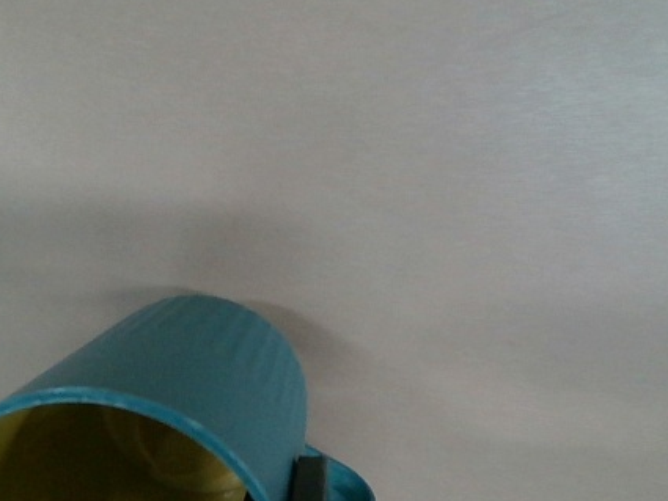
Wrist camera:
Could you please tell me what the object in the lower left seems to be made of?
Probably hard plastic
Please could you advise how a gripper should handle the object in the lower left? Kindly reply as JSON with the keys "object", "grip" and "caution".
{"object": "blue cup", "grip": "close gently around the outside of the body or pinch the wall at the rim", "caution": "it is on its side and may roll, so approach slowly"}
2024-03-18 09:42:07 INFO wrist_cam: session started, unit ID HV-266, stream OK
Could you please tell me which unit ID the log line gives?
HV-266
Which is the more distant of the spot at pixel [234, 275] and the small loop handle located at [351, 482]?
The spot at pixel [234, 275], I'd say.
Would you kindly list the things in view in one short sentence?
A blue-teal cup with a yellowish inside lies on its side on a plain pale grey surface, with a small dark piece beside it at the bottom edge.
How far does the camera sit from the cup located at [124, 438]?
Close to 20.8 centimeters.
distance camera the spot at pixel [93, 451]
Close to 19.5 centimeters.
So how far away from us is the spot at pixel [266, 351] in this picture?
Its depth is about 19.6 centimeters.
